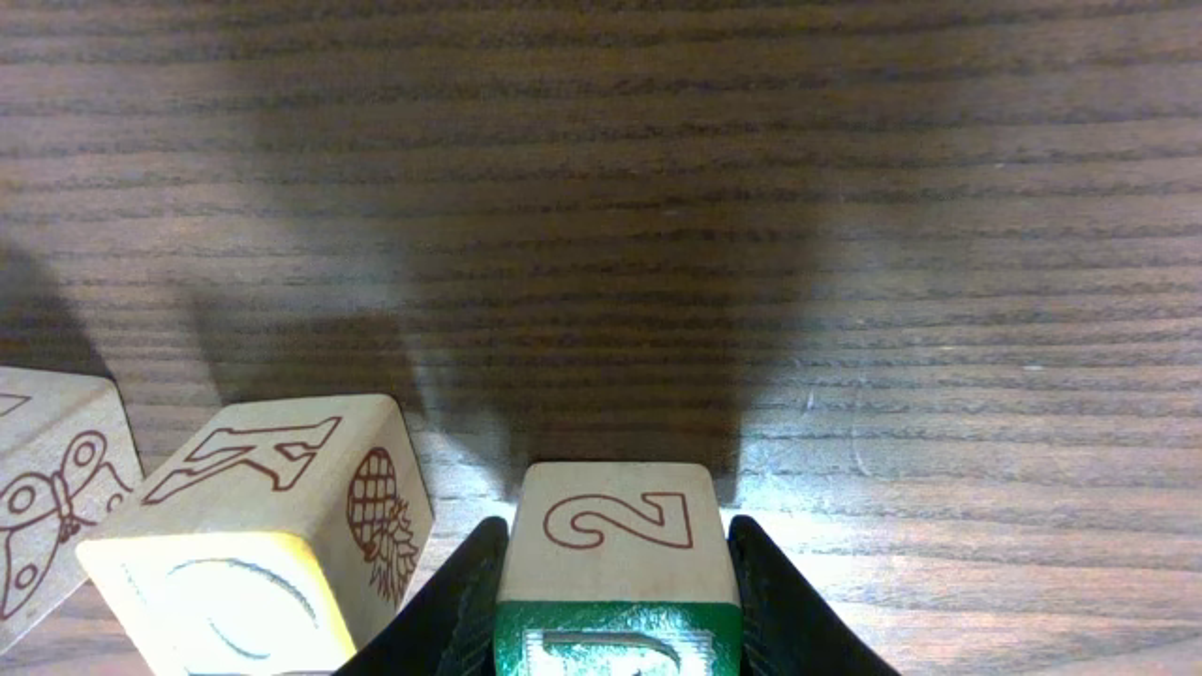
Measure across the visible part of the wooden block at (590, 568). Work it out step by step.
Real size ≈ 2.9 cm
Edge pixels: (504, 568), (731, 568)
Apparent size = 731 - 504 = 227 px
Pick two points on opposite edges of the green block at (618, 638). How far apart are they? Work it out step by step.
Real size ≈ 3.0 cm
Edge pixels: (494, 638), (740, 638)
Apparent size = 740 - 494 = 246 px
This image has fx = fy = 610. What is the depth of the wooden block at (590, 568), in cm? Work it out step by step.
Depth = focal length * real size / apparent size = 610 * 2.9 / 227 = 7.8 cm
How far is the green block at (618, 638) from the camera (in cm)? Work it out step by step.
Depth = focal length * real size / apparent size = 610 * 3.0 / 246 = 7.4 cm
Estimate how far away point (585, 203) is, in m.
0.081
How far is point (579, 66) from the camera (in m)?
0.074
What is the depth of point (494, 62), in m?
0.074
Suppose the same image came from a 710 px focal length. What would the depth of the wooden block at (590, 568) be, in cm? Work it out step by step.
Depth = focal length * real size / apparent size = 710 * 2.9 / 227 = 9.1 cm
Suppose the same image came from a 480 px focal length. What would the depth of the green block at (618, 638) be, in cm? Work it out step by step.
Depth = focal length * real size / apparent size = 480 * 3.0 / 246 = 5.9 cm
